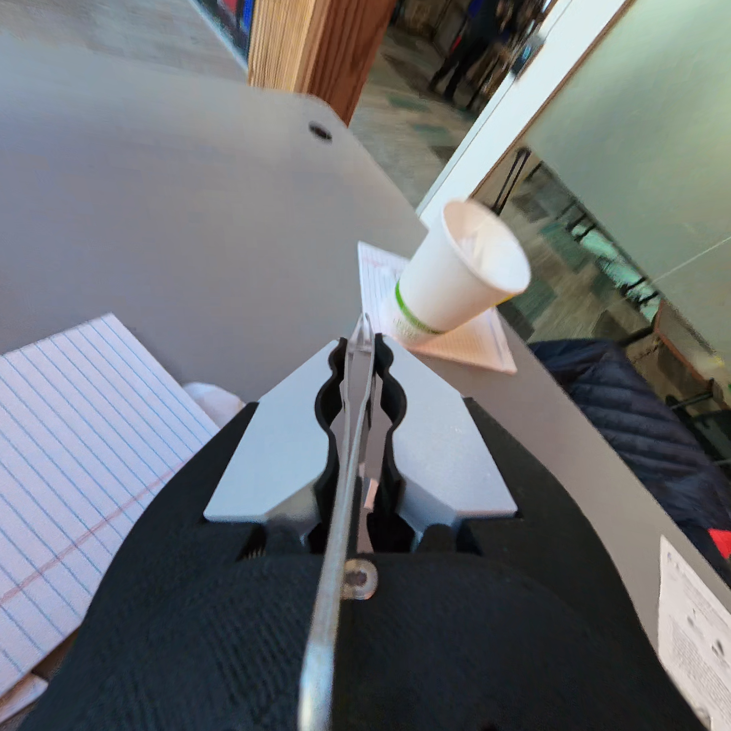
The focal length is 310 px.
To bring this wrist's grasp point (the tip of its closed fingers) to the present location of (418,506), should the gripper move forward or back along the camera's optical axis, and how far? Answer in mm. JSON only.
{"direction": "back", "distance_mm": 85}

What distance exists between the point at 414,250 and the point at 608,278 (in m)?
5.39

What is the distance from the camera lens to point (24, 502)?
138 mm

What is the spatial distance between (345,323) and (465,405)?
20.4 centimetres

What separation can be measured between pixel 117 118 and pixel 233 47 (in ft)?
10.90

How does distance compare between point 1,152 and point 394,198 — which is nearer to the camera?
point 1,152

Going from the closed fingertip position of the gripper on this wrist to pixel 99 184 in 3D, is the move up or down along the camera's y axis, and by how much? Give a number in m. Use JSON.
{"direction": "up", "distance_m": 0.123}

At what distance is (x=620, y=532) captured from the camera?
33.0 cm

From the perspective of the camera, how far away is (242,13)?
2636 millimetres

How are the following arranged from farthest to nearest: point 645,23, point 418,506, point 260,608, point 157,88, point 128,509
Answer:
point 645,23 → point 157,88 → point 128,509 → point 418,506 → point 260,608

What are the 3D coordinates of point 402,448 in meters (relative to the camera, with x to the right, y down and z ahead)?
(0.009, 0.021, 0.079)

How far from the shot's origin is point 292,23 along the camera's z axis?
0.54 metres

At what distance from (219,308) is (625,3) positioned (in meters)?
1.86

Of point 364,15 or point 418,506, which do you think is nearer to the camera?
point 418,506

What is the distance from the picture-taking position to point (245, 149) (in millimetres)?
328

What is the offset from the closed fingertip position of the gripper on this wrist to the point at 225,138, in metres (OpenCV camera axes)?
(-0.145, -0.224, 0.167)

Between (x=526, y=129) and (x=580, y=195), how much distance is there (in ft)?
1.33

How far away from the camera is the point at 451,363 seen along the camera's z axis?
0.33m

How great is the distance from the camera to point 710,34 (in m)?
1.05

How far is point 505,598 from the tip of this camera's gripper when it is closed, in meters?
0.12

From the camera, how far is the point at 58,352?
169 mm

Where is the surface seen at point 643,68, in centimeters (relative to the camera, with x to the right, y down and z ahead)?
(106.4, -113.7, 117.5)

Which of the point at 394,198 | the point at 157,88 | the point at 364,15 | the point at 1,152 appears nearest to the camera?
the point at 1,152

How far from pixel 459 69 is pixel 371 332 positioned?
601.3cm

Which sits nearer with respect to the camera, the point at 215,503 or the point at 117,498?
the point at 215,503

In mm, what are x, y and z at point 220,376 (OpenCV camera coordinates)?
(-99, 7, 209)

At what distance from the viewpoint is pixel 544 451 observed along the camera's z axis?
33.3 centimetres
